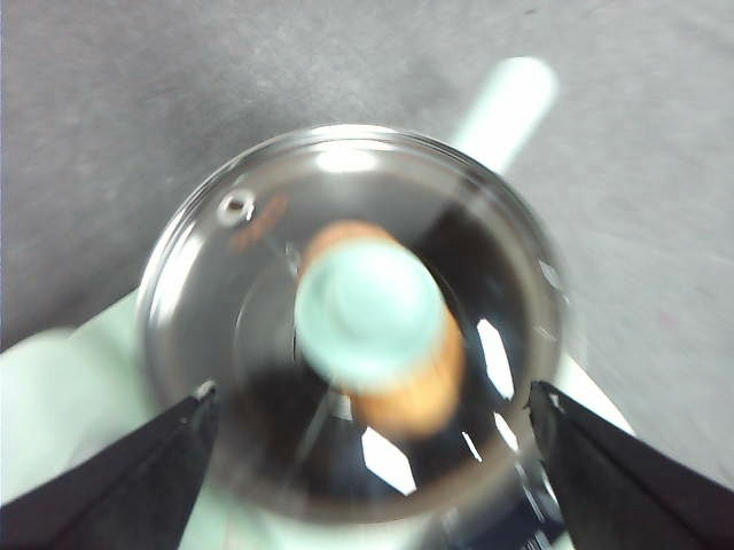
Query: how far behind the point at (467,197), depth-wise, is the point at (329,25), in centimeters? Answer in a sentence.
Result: The additional distance from the camera to the point at (329,25), beyond the point at (467,197), is 16.8 centimetres.
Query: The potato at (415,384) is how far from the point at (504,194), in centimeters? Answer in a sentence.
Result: The direct distance between the point at (504,194) and the potato at (415,384) works out to 8.6 centimetres.
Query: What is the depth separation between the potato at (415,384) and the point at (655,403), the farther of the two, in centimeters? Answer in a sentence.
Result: From the viewpoint, the point at (655,403) is farther than the potato at (415,384) by approximately 14.5 centimetres.
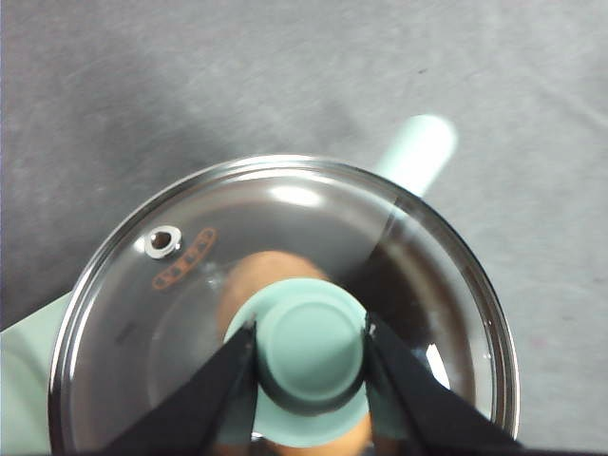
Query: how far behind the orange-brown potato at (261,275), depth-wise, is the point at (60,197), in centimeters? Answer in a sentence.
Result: The additional distance from the camera to the point at (60,197), beyond the orange-brown potato at (261,275), is 11.6 centimetres.
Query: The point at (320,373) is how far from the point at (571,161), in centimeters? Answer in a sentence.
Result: The direct distance between the point at (571,161) and the point at (320,373) works out to 40.6 centimetres.
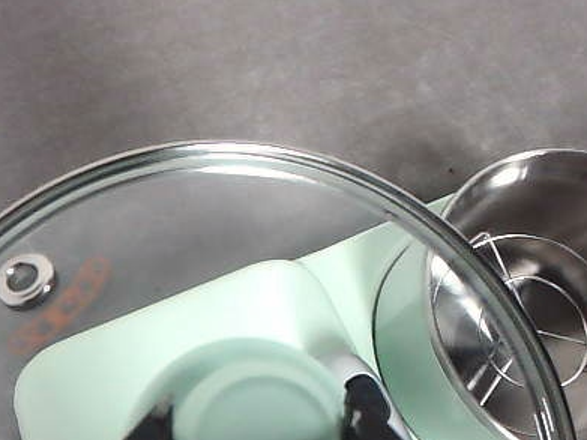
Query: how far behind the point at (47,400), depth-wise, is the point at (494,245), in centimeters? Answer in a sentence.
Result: The additional distance from the camera to the point at (494,245), beyond the point at (47,400), is 6.8 centimetres.
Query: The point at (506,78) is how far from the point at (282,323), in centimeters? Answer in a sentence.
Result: The direct distance between the point at (282,323) and the point at (506,78) works out to 30.4 centimetres.
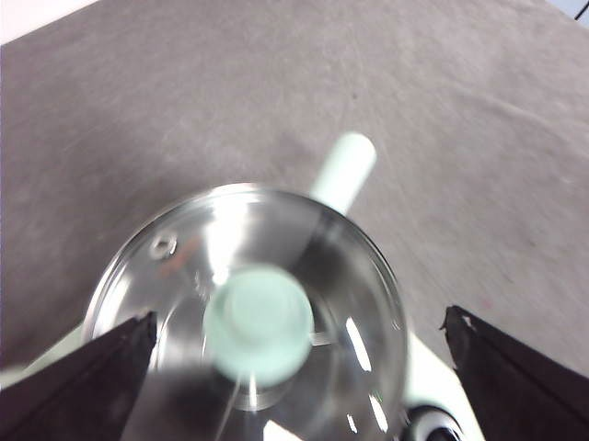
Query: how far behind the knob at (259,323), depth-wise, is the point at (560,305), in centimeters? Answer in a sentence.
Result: The additional distance from the camera to the point at (560,305), beyond the knob at (259,323), is 23.2 centimetres.
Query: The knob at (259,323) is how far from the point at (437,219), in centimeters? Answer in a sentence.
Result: The direct distance between the point at (437,219) and the knob at (259,323) works out to 30.0 centimetres.
